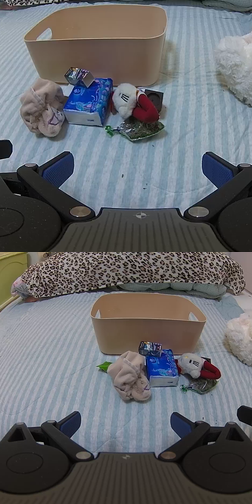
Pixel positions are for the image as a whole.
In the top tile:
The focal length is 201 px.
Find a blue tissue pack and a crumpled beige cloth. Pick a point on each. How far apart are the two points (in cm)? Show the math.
Blue tissue pack: pixel (89, 103), depth ~ 32.9 cm
Crumpled beige cloth: pixel (43, 108), depth ~ 30.0 cm
Offset in the image plane ~ 7.4 cm
Depth offset = 32.9 - 30.0 = 2.9 cm
Total distance = sqrt(offset in the image plane**2 + depth offset**2) = sqrt(7.4**2 + 2.9**2) = 7.9 cm
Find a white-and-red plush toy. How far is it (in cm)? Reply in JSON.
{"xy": [133, 103], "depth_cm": 31.2}
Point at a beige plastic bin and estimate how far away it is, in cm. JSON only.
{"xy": [99, 53], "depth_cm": 34.4}
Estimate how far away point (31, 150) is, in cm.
30.5
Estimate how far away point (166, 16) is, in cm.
40.2
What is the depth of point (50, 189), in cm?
6.9
